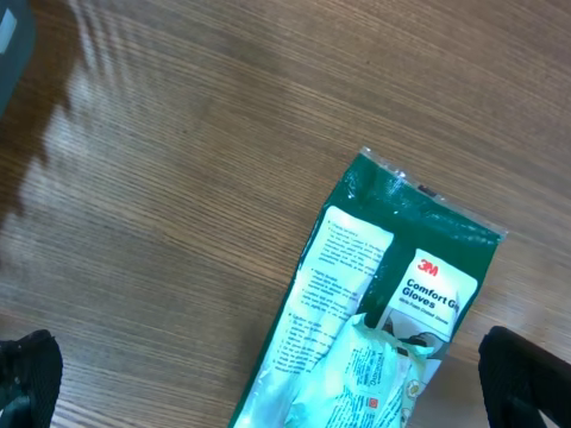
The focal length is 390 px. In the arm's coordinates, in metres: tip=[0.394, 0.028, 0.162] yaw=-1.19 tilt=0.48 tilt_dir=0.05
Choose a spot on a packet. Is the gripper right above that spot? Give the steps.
Packet: at (395, 259)
Spot straight below the gripper: (236, 262)
Offset right in the image ≈ 0.111 m
Offset up in the image ≈ 0.003 m
Image right, in the arm's axes = (cos(yaw), sin(yaw)) = (cos(-1.19), sin(-1.19)) = (0.372, -0.928)
Image up, in the arm's axes = (-sin(yaw), cos(yaw)) = (0.928, 0.372)
Move = offset right · image right + offset up · image up = 0.111 · (0.372, -0.928) + 0.003 · (0.928, 0.372) = (0.044, -0.102) m
Target = tip + move = (0.394, 0.028) + (0.044, -0.102) = (0.438, -0.074) m
Length of the move = √(0.044² + (-0.102)²) = 0.111 m
Lined up (within 0.02 m)? 0.111 ≥ 0.02, so no
